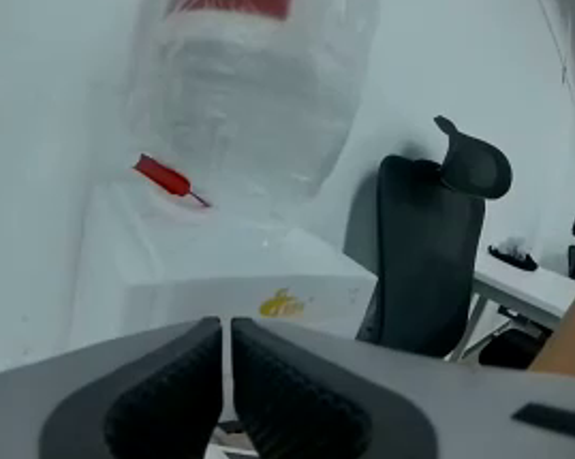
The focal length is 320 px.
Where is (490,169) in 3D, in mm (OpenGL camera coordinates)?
(523, 133, -782)

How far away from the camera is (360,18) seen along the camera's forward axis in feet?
0.870

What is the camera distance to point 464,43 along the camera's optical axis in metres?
0.851

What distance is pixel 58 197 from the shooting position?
36.5 cm

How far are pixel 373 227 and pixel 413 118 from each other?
291 mm

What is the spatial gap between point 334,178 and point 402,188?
0.169m

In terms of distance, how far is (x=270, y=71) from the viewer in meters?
0.245

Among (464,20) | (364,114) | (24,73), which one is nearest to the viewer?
(24,73)

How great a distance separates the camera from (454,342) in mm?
924

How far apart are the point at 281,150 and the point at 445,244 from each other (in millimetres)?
702

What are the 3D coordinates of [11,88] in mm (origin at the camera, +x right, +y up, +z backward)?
(-335, 164, -279)

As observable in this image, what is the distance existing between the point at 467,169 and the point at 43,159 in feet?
2.746

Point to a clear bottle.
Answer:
(261,28)

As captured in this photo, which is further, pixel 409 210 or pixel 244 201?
pixel 409 210

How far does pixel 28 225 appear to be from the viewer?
35.3 centimetres

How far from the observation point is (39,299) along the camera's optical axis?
399 mm

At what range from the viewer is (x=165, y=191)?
0.966 ft

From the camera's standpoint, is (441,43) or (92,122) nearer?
(92,122)
